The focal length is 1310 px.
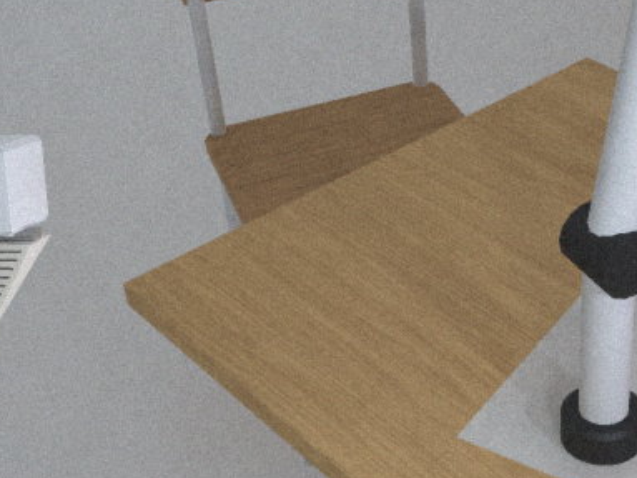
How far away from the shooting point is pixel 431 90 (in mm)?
2375

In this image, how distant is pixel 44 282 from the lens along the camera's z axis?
2814mm

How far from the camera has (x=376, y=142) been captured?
2246 millimetres

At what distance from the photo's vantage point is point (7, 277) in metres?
0.720

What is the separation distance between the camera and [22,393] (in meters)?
2.518

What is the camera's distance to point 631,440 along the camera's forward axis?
101.3 centimetres

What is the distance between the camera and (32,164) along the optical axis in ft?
2.361

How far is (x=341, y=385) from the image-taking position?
1143 mm

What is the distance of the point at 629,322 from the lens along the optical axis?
3.169ft
